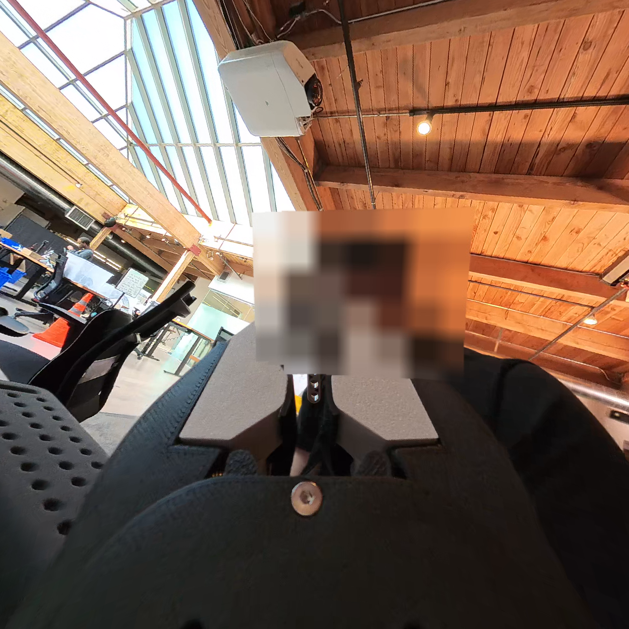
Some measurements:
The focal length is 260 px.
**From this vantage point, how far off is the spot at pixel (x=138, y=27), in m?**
~4.085 m

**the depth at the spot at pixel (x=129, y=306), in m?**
~3.858 m

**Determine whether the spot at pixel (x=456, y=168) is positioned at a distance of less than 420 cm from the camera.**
yes

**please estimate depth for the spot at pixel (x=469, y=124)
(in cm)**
~229.7 cm

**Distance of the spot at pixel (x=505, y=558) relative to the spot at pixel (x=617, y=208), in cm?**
~318.0 cm

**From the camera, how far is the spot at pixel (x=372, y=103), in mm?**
~2512 mm

